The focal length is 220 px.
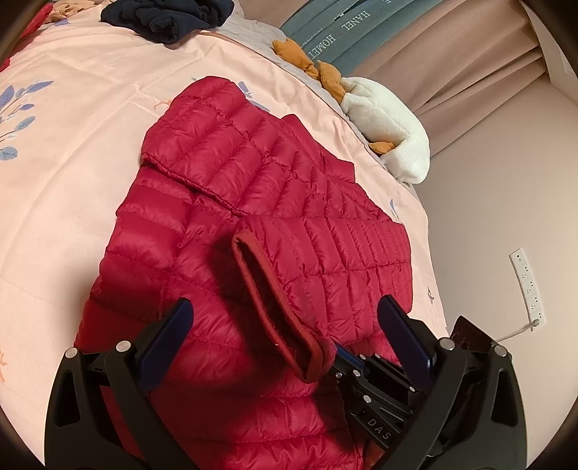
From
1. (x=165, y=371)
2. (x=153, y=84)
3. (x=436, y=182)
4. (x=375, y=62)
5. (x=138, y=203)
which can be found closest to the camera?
(x=165, y=371)

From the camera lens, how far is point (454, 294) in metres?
0.91

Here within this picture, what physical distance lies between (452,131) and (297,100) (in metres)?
1.35

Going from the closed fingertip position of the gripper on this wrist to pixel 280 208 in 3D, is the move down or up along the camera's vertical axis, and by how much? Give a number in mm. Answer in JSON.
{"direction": "up", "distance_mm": 60}

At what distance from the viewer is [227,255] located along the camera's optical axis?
16.5cm

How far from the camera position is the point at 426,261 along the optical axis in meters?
0.68

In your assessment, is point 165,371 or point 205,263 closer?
point 165,371

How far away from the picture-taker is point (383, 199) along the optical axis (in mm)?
646

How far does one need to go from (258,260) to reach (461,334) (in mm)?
181

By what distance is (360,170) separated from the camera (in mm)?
589

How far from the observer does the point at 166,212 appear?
147 mm

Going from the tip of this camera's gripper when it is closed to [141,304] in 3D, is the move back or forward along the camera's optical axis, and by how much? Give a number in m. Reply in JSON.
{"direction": "back", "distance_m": 0.021}

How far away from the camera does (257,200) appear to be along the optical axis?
20.6 centimetres

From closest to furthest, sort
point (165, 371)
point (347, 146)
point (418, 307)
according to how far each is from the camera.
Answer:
point (165, 371) < point (418, 307) < point (347, 146)

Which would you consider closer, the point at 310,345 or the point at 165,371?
the point at 165,371

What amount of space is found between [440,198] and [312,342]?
1.49m

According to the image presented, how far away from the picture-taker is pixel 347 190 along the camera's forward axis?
0.40 metres

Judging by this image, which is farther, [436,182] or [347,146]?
[436,182]

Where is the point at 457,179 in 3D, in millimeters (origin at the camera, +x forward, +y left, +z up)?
(1102, -1118, 356)

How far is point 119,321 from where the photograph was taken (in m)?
0.10

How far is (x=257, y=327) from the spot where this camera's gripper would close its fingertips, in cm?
4.4

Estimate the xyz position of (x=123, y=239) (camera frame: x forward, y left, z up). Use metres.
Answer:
(0.115, 0.106, -0.004)

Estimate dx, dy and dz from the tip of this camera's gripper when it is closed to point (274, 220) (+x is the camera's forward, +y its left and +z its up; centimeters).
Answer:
(4.0, 1.0, 4.6)

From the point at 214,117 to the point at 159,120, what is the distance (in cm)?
5.6

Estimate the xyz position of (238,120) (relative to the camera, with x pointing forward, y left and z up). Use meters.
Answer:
(0.221, 0.054, 0.127)

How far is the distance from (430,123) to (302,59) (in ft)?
3.29

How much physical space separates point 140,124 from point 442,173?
163.8 cm
